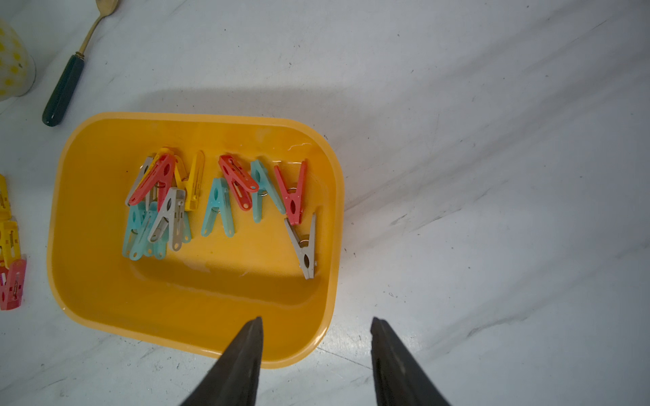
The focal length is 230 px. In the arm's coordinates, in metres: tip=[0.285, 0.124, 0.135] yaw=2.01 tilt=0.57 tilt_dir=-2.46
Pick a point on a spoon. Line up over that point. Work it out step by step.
Spoon: at (62, 95)
Spot straight below the gripper: (333, 291)
Offset right in the image ≈ -0.324 m
Offset up in the image ≈ 0.183 m
Image right, in the arm's axes = (cos(yaw), sin(yaw)) = (cos(2.01), sin(2.01)) = (-0.425, 0.905)
Image up, in the arm's axes = (-sin(yaw), cos(yaw)) = (-0.905, -0.425)
Move = offset right × image right + offset up × image up = -0.324 × (-0.425, 0.905) + 0.183 × (-0.905, -0.425) = (-0.028, -0.371) m
Target = tip + move = (0.285, 0.124) + (-0.028, -0.371) = (0.257, -0.247) m
Length of the move = √((-0.028)² + (-0.371)²) = 0.372 m
Lined up already (within 0.02 m)? 0.372 ≥ 0.02, so no
